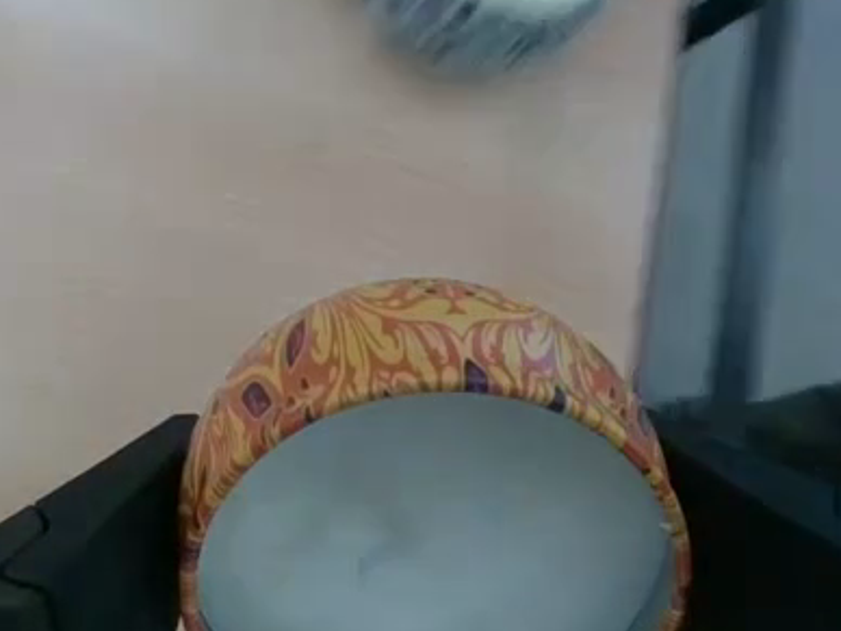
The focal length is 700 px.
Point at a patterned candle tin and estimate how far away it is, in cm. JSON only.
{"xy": [436, 501], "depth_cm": 7.7}
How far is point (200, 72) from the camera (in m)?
0.151
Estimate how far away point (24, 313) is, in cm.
13.7
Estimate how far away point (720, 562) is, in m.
0.079
